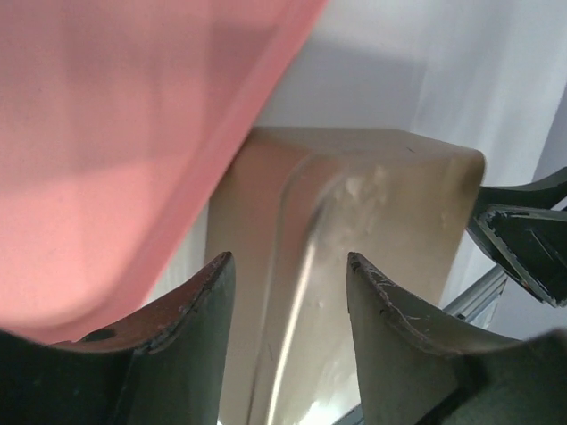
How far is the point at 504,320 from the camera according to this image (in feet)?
2.546

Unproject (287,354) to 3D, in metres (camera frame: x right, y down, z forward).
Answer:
(0.002, 0.066, 0.178)

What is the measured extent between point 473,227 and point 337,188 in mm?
194

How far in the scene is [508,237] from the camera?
0.251m

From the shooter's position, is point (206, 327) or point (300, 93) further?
point (300, 93)

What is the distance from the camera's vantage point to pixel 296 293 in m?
0.167

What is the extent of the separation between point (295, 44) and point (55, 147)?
118 millimetres

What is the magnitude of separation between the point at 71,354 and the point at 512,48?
45.5cm

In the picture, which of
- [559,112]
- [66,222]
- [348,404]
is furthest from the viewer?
[559,112]

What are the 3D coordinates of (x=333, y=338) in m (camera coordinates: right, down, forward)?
(0.027, 0.068, 0.204)

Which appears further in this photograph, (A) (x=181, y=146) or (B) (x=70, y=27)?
(A) (x=181, y=146)

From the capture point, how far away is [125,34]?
142mm

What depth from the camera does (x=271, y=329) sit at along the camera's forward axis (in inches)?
6.94

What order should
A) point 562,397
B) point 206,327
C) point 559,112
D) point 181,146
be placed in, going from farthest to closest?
1. point 559,112
2. point 181,146
3. point 206,327
4. point 562,397

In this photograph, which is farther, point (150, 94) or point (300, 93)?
point (300, 93)

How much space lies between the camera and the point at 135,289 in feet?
0.607

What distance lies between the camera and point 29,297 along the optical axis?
0.154 metres

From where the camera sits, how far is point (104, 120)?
148 millimetres

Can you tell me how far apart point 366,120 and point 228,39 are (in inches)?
4.82

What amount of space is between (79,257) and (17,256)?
0.071 feet

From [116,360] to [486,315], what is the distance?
81.7 centimetres

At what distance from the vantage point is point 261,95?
19.0cm

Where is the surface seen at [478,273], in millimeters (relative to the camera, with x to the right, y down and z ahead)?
(311, 98, 601)
